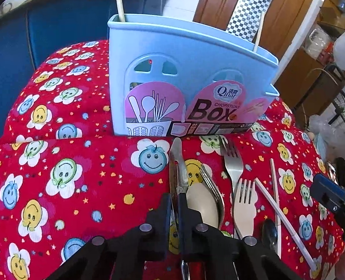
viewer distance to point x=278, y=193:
0.146 m
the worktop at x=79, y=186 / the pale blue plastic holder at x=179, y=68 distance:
0.123 m
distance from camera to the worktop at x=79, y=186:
0.110 m
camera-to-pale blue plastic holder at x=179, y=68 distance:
0.103 m
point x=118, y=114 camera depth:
0.135 m
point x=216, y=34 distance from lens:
0.137 m
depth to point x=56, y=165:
0.116 m
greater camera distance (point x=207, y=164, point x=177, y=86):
point x=207, y=164
